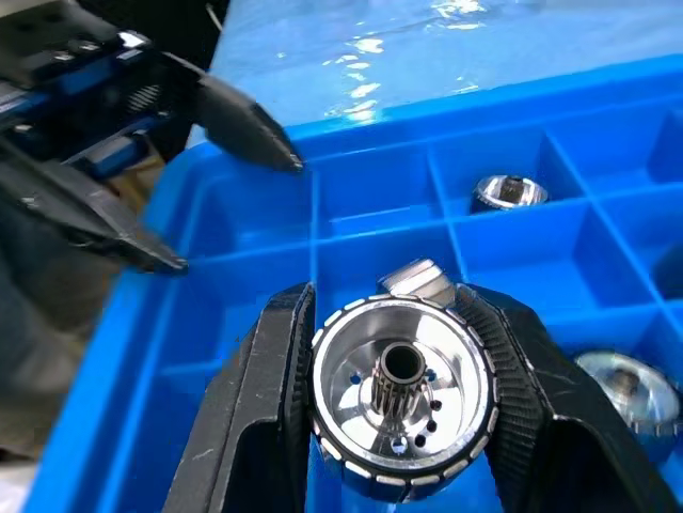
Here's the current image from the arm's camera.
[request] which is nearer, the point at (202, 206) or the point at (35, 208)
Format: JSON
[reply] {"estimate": "point at (35, 208)"}
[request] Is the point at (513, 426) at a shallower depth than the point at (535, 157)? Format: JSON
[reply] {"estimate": true}
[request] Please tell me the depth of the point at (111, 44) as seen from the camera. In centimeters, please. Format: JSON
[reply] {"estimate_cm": 15.2}
